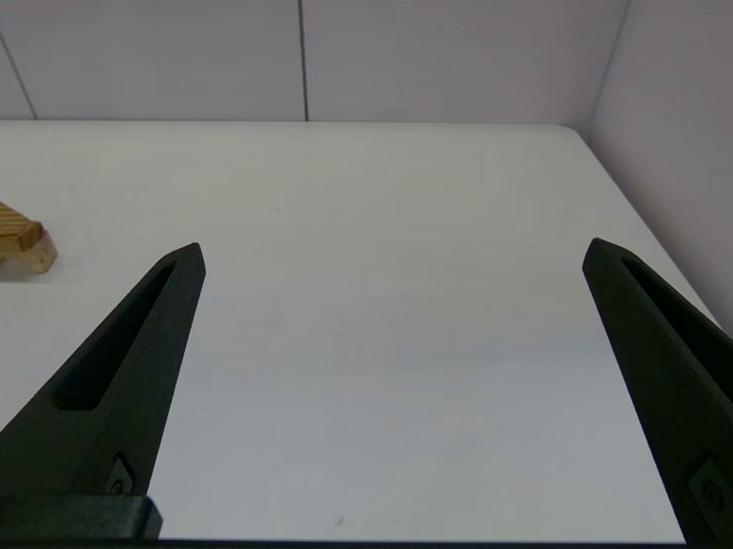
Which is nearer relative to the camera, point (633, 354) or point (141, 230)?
point (633, 354)

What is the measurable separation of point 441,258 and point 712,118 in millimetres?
278

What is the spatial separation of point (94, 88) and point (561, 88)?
63.1cm

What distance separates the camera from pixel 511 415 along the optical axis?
0.328m

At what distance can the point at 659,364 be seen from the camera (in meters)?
0.095

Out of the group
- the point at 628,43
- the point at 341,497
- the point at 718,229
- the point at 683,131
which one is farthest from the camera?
the point at 628,43

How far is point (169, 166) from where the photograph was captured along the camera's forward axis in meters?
0.580

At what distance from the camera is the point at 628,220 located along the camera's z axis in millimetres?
506

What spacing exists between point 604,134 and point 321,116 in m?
0.379

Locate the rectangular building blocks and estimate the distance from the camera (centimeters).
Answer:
(1, 234), 39.9 centimeters

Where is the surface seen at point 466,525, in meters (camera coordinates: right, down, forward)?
(0.055, 0.139, 0.272)

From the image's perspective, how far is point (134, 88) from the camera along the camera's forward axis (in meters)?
0.657

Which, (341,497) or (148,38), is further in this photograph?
(148,38)

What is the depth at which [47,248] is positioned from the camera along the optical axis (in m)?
0.425

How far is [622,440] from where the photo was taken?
31.6cm

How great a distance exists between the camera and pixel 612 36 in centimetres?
62.5

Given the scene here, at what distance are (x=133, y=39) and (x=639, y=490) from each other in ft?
2.316

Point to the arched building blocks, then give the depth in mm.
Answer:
(39,260), 416 mm

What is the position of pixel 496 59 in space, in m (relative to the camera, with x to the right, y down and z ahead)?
(0.166, -0.276, 0.637)
